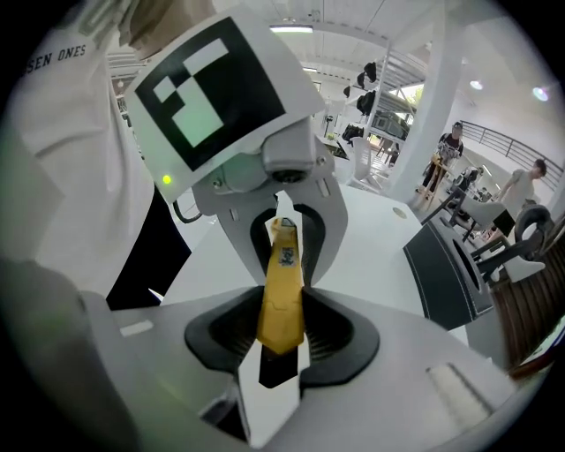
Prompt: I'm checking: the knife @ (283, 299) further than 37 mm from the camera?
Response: Yep.

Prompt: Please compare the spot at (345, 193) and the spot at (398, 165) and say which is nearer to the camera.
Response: spot at (345, 193)

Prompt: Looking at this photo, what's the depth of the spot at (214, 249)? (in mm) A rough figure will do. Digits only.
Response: 201

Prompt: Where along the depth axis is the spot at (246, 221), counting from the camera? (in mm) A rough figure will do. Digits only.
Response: 114

